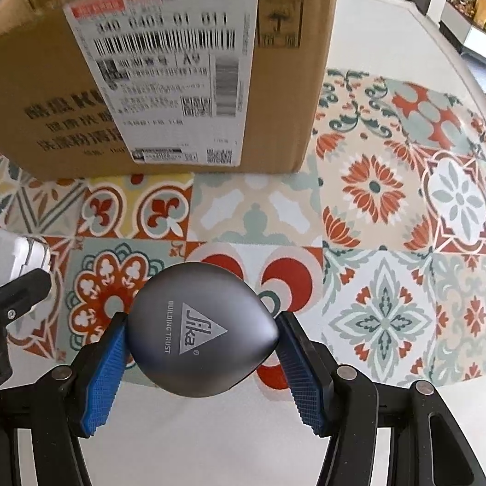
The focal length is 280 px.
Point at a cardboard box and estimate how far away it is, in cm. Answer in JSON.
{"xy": [152, 65], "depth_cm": 10.7}
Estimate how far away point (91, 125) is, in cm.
15.0
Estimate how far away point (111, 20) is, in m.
0.081
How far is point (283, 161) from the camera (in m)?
0.177
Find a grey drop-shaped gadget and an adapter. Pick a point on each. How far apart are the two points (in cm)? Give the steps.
Grey drop-shaped gadget: at (201, 333), depth ~ 9.4 cm
Adapter: at (13, 257), depth ~ 12.9 cm
Gap in the image plane ~ 10.5 cm
Depth gap = 12.9 - 9.4 = 3.5 cm
Straight-line distance = sqrt(gap in the image plane**2 + depth gap**2) = sqrt(10.5**2 + 3.5**2) = 11.1 cm
